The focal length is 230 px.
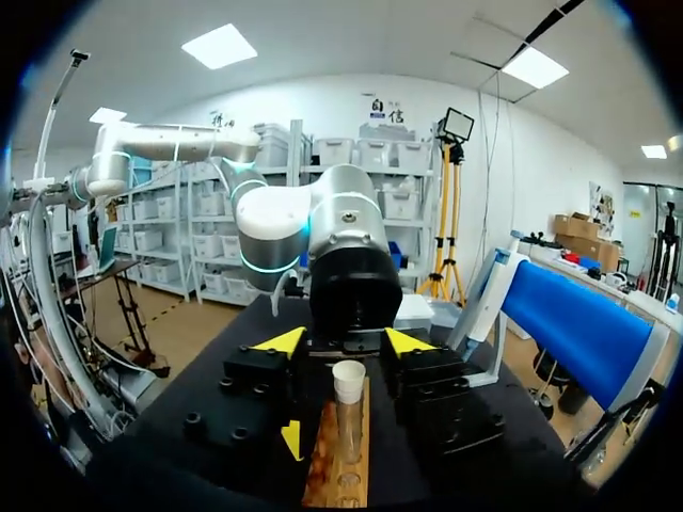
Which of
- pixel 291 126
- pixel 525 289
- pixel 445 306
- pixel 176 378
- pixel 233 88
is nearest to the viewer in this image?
pixel 525 289

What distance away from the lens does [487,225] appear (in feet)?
7.30

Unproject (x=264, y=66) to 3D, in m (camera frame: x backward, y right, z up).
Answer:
(-1.735, -0.897, 2.000)

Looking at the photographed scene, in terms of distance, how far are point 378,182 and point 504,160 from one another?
5.429 feet

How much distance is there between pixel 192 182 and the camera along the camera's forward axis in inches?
75.06

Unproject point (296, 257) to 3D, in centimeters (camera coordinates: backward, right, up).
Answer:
(-33.3, -7.5, -1.2)

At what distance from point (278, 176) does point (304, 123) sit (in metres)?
0.70

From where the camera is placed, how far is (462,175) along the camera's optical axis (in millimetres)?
2152

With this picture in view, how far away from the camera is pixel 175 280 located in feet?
7.64

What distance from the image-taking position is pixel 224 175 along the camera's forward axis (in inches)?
21.07

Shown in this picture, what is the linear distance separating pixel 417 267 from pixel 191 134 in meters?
1.90

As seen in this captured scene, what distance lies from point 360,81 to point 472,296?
2.61 meters

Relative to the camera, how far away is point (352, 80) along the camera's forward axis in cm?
202.3

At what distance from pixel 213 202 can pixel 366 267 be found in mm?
2244

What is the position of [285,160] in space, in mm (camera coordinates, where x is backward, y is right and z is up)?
(-2008, -586, 859)

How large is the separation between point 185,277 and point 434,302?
2.57m

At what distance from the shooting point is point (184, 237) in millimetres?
2299

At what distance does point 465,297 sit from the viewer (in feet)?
7.90

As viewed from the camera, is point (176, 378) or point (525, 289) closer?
point (525, 289)

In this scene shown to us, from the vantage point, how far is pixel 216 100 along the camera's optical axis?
7.033ft

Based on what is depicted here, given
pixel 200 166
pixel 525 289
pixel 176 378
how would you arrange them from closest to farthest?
pixel 525 289
pixel 176 378
pixel 200 166

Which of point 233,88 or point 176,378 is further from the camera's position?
point 233,88

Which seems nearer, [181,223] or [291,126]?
[291,126]
